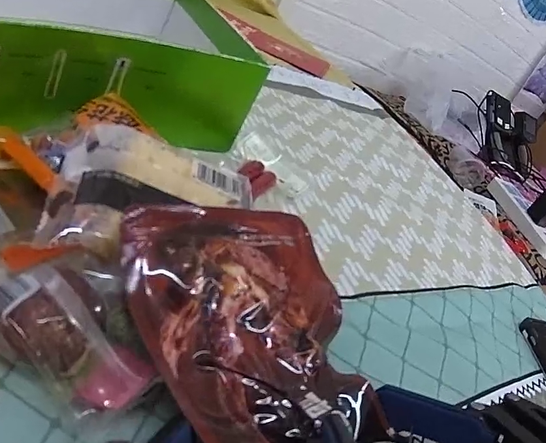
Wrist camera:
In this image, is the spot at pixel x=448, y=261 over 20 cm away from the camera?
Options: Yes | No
Yes
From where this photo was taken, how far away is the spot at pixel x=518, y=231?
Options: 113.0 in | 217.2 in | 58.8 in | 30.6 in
30.6 in
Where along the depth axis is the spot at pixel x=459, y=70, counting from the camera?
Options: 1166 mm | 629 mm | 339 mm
1166 mm
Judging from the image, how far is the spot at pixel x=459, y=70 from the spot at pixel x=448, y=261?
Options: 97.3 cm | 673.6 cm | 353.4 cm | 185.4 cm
97.3 cm
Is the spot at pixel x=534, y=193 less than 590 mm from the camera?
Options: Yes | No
No
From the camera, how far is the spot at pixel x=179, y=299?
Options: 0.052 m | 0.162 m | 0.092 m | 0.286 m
0.162 m
